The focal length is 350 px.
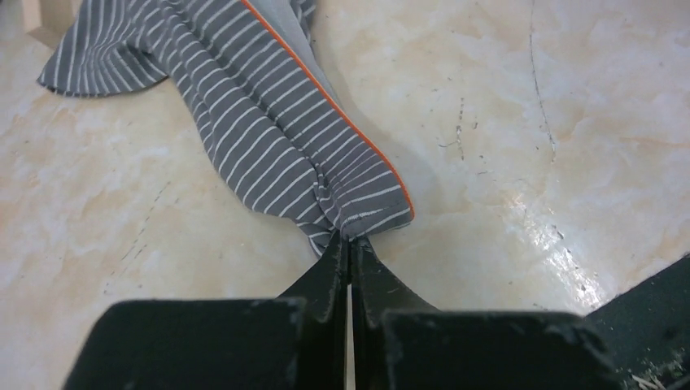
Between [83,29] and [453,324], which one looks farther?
[83,29]

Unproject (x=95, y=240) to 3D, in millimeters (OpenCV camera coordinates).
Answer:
(-143, 25, 195)

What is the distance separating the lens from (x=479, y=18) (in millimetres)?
182

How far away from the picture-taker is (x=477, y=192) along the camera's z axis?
0.161m

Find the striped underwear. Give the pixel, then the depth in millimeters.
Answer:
(268,138), 174 millimeters

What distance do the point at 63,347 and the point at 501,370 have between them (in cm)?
23.4

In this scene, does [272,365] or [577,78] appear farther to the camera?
[577,78]

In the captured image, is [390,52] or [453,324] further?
[390,52]

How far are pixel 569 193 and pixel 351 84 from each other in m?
0.117

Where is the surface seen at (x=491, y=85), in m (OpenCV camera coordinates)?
(0.069, -0.054, 0.172)

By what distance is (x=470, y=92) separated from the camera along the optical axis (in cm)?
17.3

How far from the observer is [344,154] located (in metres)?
0.171

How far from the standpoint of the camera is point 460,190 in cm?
16.3

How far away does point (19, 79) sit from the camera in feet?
0.780

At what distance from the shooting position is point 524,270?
149 mm

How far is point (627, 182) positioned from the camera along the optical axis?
0.491ft

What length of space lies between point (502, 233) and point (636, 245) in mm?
53
